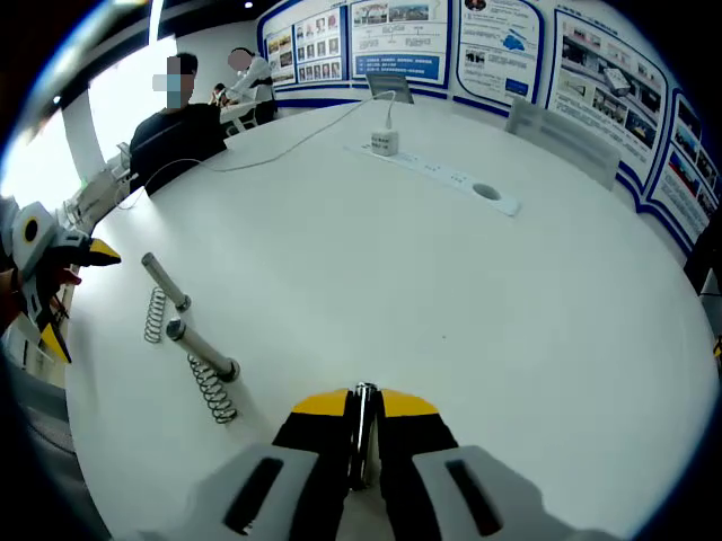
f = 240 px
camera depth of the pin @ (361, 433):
4 inches
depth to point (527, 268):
7 inches
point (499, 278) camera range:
7 inches
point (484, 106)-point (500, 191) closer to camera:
Point (500, 191)
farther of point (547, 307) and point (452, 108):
Point (452, 108)
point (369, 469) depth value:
4 inches
